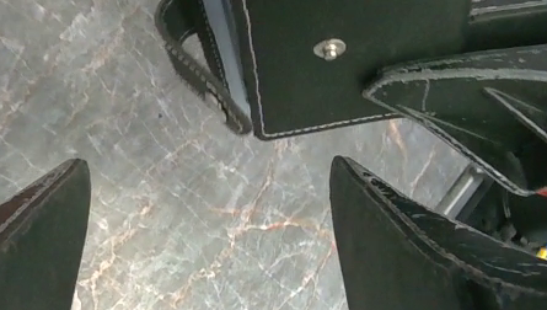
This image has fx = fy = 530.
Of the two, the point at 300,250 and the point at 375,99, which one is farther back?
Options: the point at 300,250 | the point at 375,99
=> the point at 300,250
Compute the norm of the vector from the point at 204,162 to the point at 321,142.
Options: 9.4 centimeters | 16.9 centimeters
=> 9.4 centimeters
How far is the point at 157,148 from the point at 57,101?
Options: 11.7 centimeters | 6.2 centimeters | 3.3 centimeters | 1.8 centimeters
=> 6.2 centimeters
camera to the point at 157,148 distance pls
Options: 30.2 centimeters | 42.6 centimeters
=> 30.2 centimeters
